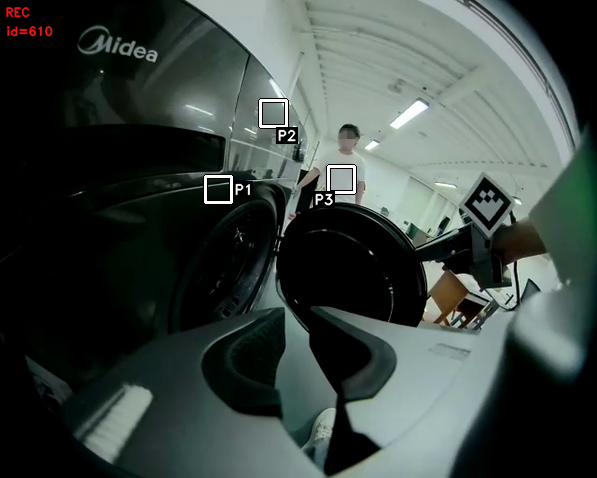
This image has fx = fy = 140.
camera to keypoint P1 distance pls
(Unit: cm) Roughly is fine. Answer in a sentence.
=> In camera coordinates, keypoint P1 has a depth of 13 centimetres.
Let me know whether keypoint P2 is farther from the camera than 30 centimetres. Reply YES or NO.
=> NO
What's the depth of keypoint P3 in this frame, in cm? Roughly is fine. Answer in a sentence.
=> The camera's distance to keypoint P3 comes out to 132 centimetres.
